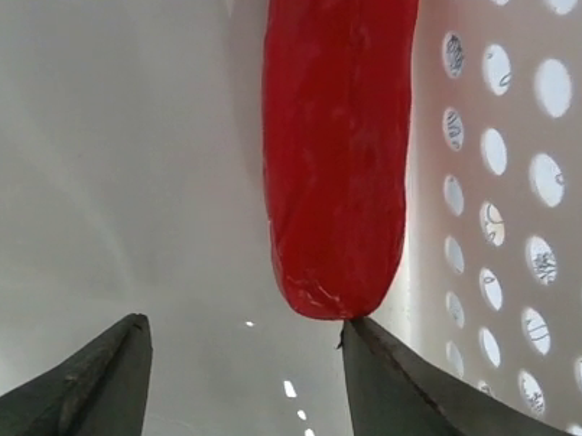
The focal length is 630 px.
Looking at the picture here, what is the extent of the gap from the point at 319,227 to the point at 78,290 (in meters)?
0.067

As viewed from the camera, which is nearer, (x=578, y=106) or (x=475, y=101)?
(x=578, y=106)

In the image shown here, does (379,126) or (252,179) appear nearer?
(379,126)

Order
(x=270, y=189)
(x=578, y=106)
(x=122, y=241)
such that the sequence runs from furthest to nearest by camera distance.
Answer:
(x=122, y=241) > (x=270, y=189) > (x=578, y=106)

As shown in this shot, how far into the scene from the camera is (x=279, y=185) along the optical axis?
0.123m

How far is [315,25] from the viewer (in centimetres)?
11.2

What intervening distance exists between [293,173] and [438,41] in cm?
4.5

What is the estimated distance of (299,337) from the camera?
17.0cm

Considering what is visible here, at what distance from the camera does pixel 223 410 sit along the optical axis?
17.5 cm

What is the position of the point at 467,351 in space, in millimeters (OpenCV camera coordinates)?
(44, 34, 158)

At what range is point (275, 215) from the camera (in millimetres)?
125

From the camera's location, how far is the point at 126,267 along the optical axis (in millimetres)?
151

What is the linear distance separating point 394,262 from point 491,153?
28 millimetres

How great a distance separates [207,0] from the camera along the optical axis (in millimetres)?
132

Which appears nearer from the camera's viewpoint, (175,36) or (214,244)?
(175,36)

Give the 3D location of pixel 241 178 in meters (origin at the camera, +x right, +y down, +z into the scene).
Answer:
(-0.012, -0.009, 0.149)

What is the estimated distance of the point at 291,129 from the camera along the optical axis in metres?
0.118

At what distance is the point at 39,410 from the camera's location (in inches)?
3.31

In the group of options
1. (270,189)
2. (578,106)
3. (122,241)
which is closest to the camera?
(578,106)

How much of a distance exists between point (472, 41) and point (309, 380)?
0.100 metres

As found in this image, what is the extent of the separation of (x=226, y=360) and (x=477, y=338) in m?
0.065

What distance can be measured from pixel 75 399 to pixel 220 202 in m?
0.069

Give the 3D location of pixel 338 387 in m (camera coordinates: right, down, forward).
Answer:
(0.014, 0.049, 0.180)
